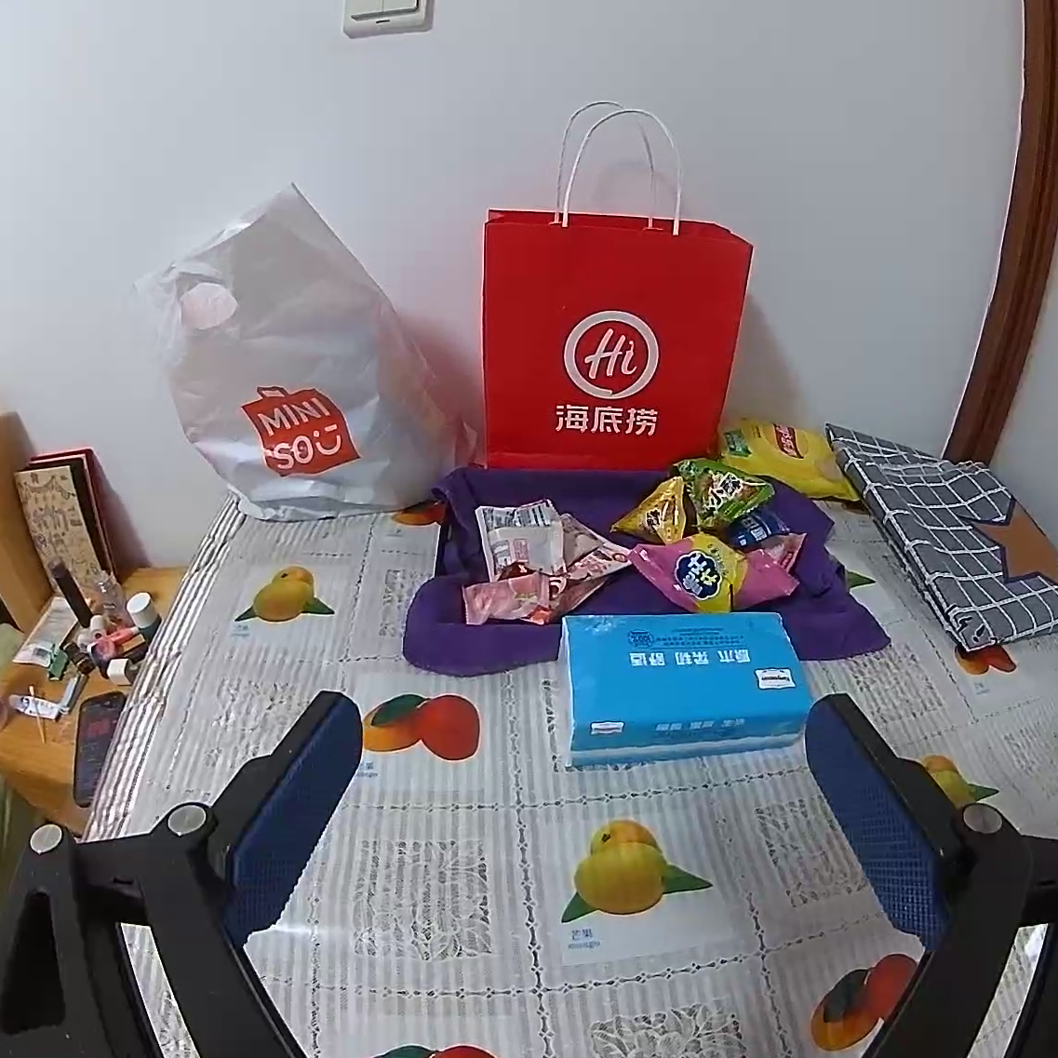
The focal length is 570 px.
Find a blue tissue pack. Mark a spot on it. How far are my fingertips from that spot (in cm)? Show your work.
Where the fingertips would meet: at (582, 688), depth ≈ 13.1 cm
Blue tissue pack: at (658, 689), depth ≈ 33.2 cm
Forward = object depth − fingertip depth = 33.2 − 13.1 = 20.1 cm
Right of the fingertips ≈ 4.5 cm
Down from the fingertips ≈ 5.4 cm
Distance = √(forward² + right² + down²) = √(20.1² + 4.5² + 5.4²) = 21.3 cm
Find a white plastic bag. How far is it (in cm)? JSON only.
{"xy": [301, 386], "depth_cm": 41.9}
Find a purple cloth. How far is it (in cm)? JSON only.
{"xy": [828, 625], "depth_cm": 42.1}
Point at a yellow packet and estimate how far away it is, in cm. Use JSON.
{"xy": [797, 458], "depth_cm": 61.9}
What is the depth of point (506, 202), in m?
0.506
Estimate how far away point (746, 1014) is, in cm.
22.0
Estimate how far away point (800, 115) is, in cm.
46.6
